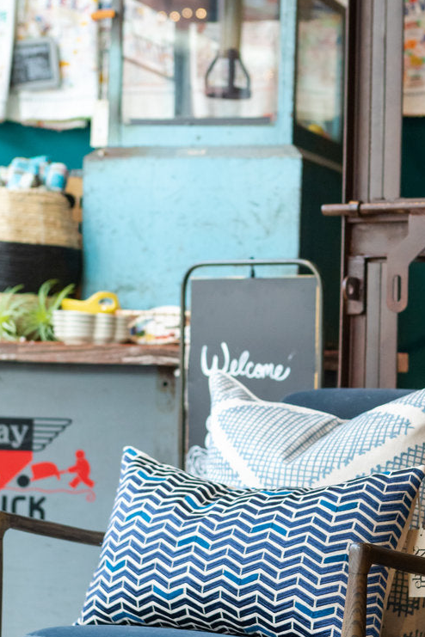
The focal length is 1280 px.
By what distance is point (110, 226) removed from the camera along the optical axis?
4.03 meters

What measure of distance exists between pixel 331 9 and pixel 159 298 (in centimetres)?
111

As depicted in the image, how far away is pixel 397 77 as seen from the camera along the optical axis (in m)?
2.64

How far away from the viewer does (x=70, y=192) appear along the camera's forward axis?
419 centimetres

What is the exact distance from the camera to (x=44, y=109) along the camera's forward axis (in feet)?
15.2

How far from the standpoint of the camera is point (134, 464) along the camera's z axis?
2241mm

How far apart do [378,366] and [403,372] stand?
1431 millimetres

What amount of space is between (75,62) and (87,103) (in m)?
0.15

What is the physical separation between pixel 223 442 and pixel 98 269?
1773 mm

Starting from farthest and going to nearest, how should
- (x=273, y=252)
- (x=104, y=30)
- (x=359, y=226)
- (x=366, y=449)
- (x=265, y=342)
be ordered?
(x=104, y=30)
(x=273, y=252)
(x=265, y=342)
(x=359, y=226)
(x=366, y=449)

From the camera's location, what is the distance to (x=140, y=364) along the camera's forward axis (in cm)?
320

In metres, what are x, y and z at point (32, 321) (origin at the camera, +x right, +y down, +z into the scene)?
(-0.48, 0.01, 3.45)

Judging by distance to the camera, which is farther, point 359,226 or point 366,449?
point 359,226

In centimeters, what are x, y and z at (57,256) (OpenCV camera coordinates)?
(-46, -18, 385)

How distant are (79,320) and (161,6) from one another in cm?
127

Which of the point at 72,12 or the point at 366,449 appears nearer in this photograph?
the point at 366,449

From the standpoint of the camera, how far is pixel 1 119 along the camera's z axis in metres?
4.63

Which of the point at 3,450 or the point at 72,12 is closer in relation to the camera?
the point at 3,450

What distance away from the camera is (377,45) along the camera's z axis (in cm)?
265

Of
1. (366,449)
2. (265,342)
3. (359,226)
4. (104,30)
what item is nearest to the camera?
(366,449)

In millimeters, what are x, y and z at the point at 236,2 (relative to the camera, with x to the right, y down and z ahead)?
(73, -961, 3996)

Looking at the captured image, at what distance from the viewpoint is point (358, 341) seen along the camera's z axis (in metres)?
2.66

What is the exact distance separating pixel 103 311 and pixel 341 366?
94cm
